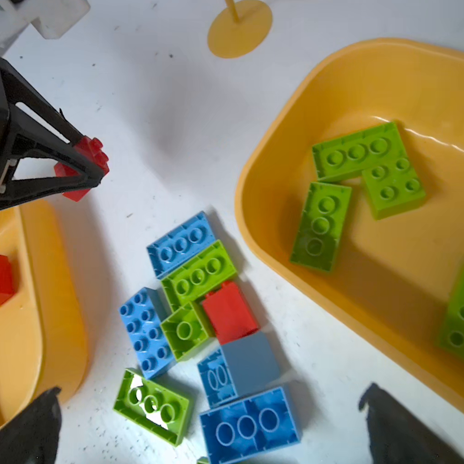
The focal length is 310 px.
**Question:** Camera's view: is rightward or leftward the way to push the blue lego @ x=238, y=369 so it ends up touching the green lego @ x=153, y=406?
**Answer:** Leftward

**Question:** Which of the green lego @ x=153, y=406 or the blue brick @ x=250, y=427 does not have the other one to its left, from the camera's view?
**Answer:** The green lego

